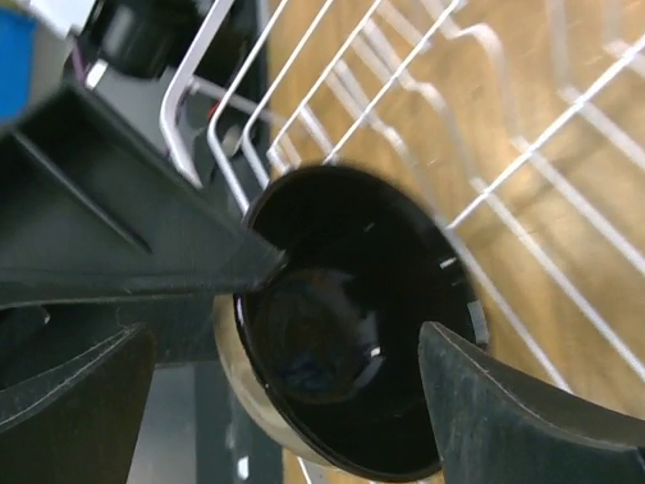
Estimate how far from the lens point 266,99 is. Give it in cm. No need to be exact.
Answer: 47 centimeters
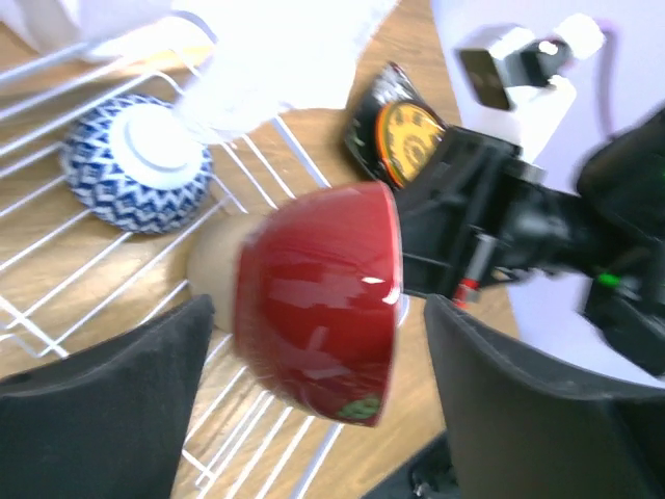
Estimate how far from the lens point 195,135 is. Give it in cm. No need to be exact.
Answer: 20 centimeters
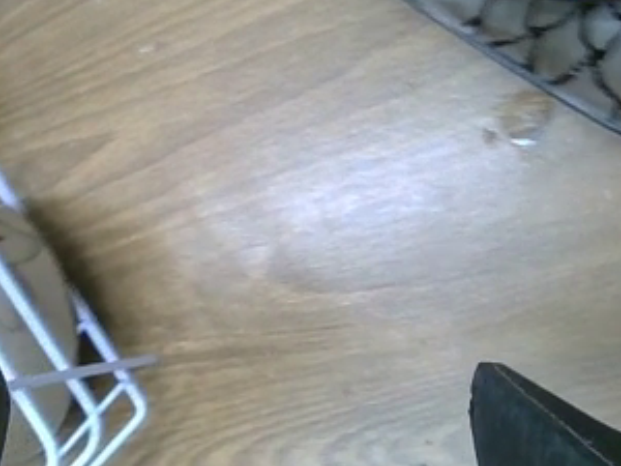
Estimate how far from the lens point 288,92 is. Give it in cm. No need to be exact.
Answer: 28 centimeters
